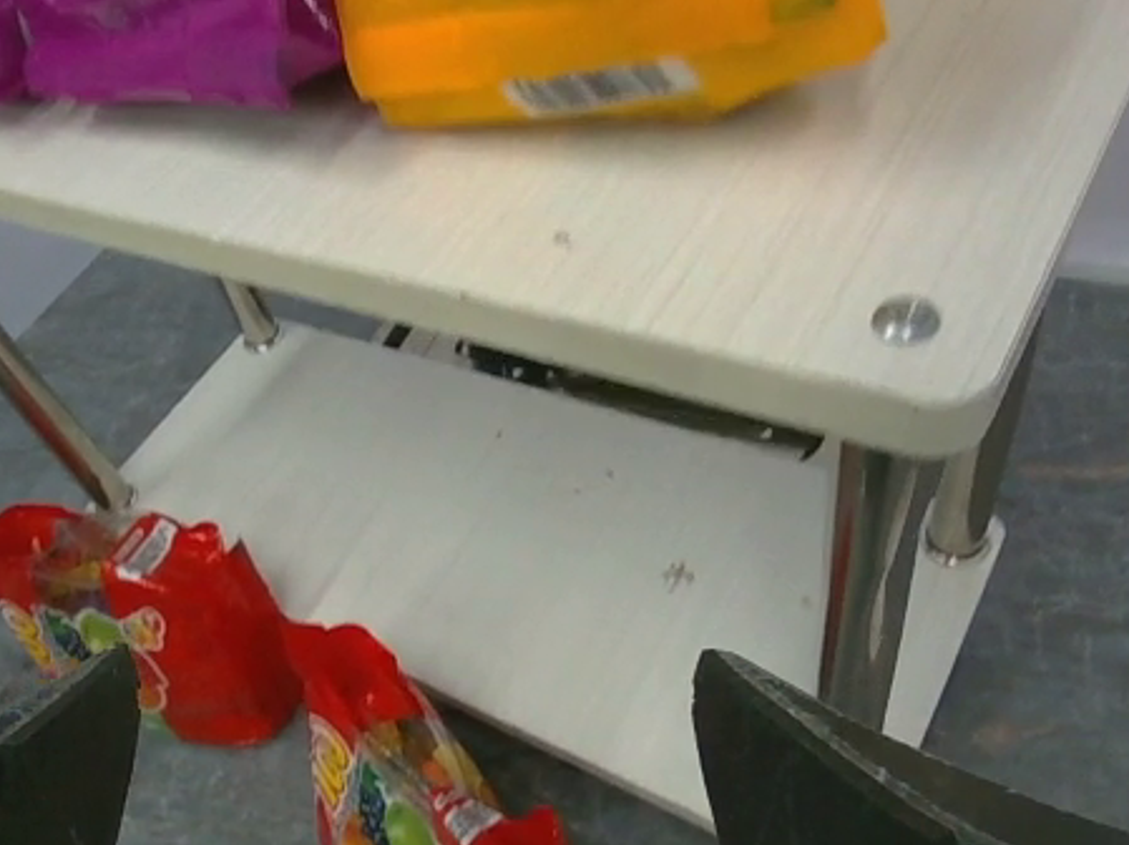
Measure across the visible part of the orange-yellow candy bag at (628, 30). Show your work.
True size ≈ 12.6 cm
Edge pixels: (345, 30), (883, 30)
Size in pixels = 883 − 345 = 538 px
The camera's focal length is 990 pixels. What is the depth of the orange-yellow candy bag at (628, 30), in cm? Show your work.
Distance = focal length × true size / size in pixels = 990 × 12.6 / 538 = 23.2 cm
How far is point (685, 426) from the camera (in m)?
0.562
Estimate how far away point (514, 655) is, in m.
0.494
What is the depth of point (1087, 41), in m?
0.219
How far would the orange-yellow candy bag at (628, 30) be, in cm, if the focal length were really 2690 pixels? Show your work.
Distance = focal length × true size / size in pixels = 2690 × 12.6 / 538 = 63.0 cm
